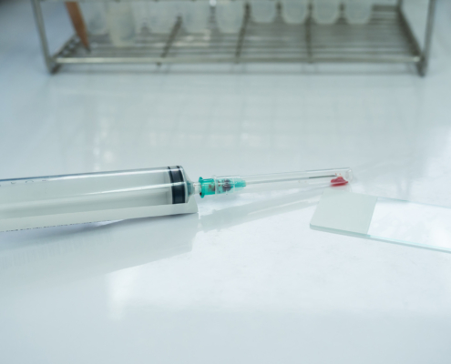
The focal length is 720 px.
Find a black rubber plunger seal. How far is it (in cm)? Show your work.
Position in the image: (178, 185)
Opposite edges: (175, 166), (180, 203)
Size in the image = √((180 − 175)² + (203 − 166)²) = 37 px
True size ≈ 1.9 cm
Depth = focal length × true size / size in the image = 720 × 1.9 / 37 = 37.0 cm
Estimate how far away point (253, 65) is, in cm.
55.2
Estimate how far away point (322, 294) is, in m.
0.33
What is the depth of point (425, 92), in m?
0.49
